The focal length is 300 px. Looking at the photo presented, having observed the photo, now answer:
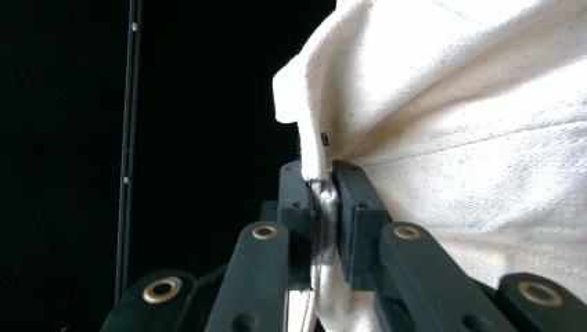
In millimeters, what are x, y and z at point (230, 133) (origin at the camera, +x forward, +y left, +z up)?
(1155, 239, 123)

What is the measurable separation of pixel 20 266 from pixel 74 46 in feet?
2.381

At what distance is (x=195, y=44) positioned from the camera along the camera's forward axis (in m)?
1.075

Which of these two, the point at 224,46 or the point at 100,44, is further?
the point at 224,46

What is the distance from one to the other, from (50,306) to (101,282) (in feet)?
0.522

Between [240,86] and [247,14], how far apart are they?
0.271 meters

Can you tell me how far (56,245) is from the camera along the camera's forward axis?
991mm

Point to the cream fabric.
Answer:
(472, 125)

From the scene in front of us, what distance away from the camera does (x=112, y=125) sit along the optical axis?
1014 mm

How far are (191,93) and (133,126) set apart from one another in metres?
0.229

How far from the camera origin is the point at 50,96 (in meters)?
0.940

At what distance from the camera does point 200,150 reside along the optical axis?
112.1 cm

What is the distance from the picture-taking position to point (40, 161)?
3.119ft

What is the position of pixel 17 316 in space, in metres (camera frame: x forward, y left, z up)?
(0.971, 0.891, -0.487)

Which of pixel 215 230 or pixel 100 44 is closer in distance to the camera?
pixel 100 44

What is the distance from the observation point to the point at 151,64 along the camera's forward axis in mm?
1031

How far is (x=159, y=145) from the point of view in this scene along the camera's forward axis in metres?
1.069
